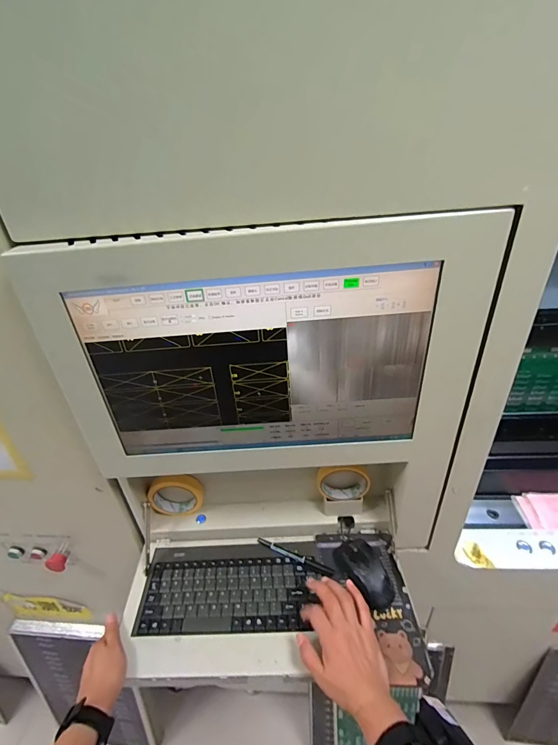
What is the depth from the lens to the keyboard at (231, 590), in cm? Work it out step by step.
Edges: (141, 598), (308, 595)
True span parallel to the image plane ≈ 27.3 cm
Span in pixels = √((308 − 141)² + (598 − 595)²) = 167 px
Focal length ≈ 360 px
Distance from the camera = focal length × true span ÷ span in pixels = 360 × 27.3 ÷ 167 = 58.9 cm
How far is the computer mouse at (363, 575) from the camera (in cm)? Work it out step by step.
Edges: (341, 543), (392, 604)
True span parallel to the image plane ≈ 12.7 cm
Span in pixels = √((392 − 341)² + (604 − 543)²) = 80 px
Distance from the camera = focal length × true span ÷ span in pixels = 360 × 12.7 ÷ 80 = 57.1 cm
